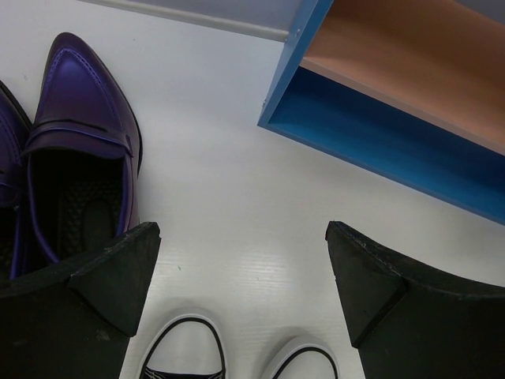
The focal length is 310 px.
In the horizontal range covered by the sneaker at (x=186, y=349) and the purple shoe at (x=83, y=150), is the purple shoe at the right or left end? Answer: Left.
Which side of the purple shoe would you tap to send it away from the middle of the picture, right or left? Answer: Right.
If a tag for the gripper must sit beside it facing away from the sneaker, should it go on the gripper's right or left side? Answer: Right.
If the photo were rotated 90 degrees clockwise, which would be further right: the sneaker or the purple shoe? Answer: The purple shoe.
